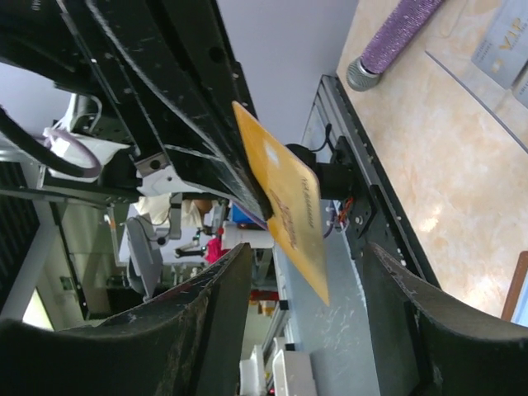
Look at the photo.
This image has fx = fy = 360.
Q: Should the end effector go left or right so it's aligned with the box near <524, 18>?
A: Relative to my fingers, the box near <524, 18> is on my right.
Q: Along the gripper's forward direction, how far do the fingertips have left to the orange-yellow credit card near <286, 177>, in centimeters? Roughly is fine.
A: The forward distance from the fingertips along the gripper's axis to the orange-yellow credit card near <286, 177> is 1 centimeter.
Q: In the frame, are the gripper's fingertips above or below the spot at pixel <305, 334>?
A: The gripper's fingertips appear above the spot at pixel <305, 334> in the frame.
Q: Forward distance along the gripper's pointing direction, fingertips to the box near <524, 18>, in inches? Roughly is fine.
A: For the fingertips to be even with the box near <524, 18>, the arm must advance 9 inches.
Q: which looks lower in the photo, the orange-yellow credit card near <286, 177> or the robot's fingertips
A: The robot's fingertips are lower in the photo.
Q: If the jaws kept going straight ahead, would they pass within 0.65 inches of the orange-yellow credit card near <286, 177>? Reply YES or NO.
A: NO.
